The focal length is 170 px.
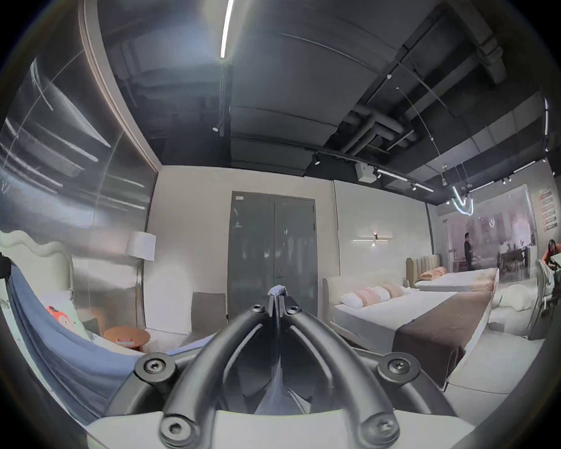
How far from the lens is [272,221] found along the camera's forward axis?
273.8cm

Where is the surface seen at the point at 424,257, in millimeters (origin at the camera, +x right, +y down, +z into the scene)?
(3762, 864, 3398)

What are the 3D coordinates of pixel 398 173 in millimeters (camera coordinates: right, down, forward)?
(2190, -944, 2608)

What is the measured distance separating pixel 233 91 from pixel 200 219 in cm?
183.8

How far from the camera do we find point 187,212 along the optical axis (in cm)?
242.0

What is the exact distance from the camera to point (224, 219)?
2553mm

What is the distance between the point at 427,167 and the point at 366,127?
158.2 centimetres

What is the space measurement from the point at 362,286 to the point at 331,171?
2.285 metres

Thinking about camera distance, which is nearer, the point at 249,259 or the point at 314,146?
the point at 314,146

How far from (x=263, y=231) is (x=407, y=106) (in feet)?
12.072

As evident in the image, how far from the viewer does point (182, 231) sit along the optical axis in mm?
2337

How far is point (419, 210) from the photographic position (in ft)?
12.673

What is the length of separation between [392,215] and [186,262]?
4259 millimetres

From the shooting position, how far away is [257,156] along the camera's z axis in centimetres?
252.7

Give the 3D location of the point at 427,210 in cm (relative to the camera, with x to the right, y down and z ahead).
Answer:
(458.0, -41.6, 401.0)

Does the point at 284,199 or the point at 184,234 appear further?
the point at 284,199

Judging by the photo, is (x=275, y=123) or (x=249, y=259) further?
(x=249, y=259)

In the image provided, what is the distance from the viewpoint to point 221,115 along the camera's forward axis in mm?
1535

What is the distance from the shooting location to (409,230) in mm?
3525

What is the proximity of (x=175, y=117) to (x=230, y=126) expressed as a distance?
1650mm

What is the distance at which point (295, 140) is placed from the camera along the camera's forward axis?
214.1 cm
